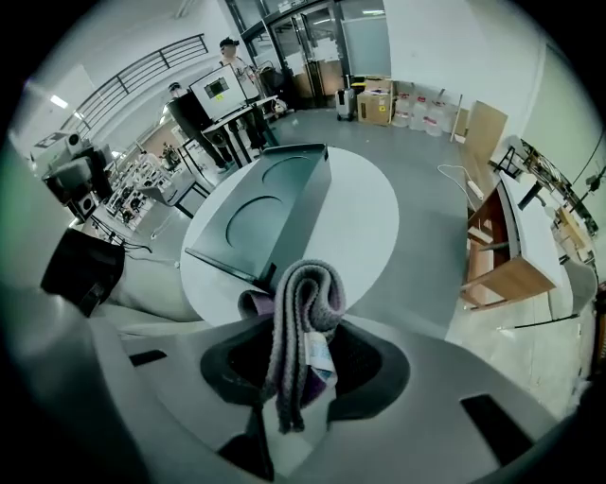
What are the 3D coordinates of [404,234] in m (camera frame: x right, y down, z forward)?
(0.663, -0.056, 0.854)

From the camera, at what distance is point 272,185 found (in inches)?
7.85

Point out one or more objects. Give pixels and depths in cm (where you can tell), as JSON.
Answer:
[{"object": "wooden desk", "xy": [510, 256]}, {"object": "box", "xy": [266, 213], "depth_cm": 17.2}]

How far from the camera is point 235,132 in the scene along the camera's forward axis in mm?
1102

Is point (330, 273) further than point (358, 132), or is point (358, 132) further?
point (358, 132)

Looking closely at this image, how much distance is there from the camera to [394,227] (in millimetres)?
200

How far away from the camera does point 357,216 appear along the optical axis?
0.737 feet

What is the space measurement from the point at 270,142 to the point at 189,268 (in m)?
2.246

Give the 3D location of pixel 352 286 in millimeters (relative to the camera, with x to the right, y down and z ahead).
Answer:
(58, 55, 170)

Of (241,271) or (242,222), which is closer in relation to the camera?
(241,271)

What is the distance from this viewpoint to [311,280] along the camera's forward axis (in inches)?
3.17

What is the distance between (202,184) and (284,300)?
9.500 feet

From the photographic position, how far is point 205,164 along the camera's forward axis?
2.553 metres

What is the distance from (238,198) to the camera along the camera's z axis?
20.7 centimetres

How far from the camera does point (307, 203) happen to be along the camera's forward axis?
0.192 m

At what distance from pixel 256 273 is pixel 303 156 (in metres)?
0.205

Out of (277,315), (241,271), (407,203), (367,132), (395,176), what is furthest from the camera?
(367,132)

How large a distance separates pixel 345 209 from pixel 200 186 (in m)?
1.720
